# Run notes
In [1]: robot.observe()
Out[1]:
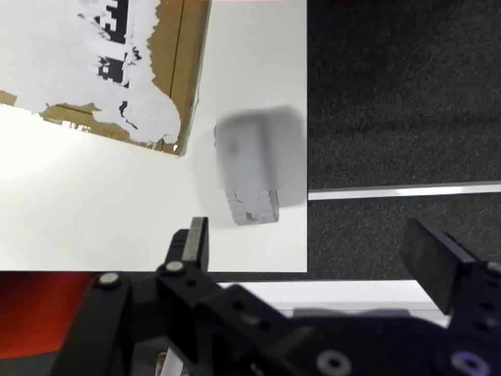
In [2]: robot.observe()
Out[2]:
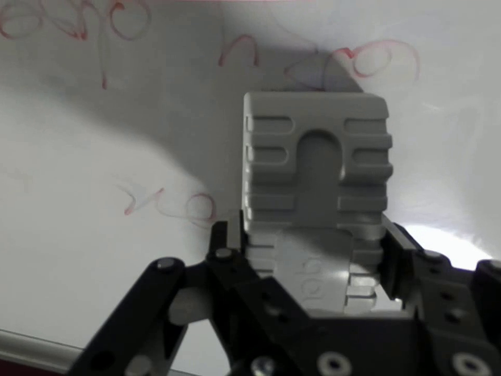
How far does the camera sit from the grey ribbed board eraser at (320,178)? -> 14.3 centimeters
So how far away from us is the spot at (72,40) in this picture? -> 18.2 centimeters
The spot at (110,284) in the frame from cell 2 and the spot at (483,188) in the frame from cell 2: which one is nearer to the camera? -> the spot at (483,188) in the frame from cell 2
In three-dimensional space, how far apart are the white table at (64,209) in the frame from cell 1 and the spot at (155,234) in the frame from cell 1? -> 14.0 centimeters
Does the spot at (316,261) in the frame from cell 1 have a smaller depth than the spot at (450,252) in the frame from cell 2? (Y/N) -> N
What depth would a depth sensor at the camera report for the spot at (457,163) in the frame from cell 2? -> 18.9 centimeters
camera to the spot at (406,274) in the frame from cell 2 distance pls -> 13.1 centimeters
